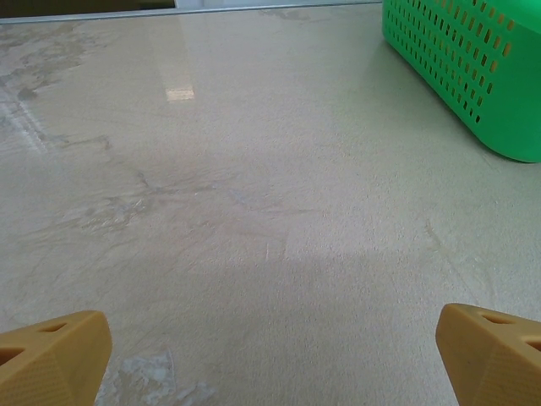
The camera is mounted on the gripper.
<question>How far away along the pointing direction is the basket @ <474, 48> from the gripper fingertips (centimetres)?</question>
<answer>Roughly 15cm ahead of the tips.</answer>
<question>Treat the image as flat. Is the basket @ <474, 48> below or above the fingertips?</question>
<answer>The basket @ <474, 48> appears above the fingertips in the image.</answer>
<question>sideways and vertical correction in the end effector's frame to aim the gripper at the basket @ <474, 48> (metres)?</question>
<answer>Go 0.12m right and 0.07m up.</answer>
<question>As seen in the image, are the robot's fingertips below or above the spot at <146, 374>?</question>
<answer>In the image, the robot's fingertips are above the spot at <146, 374>.</answer>
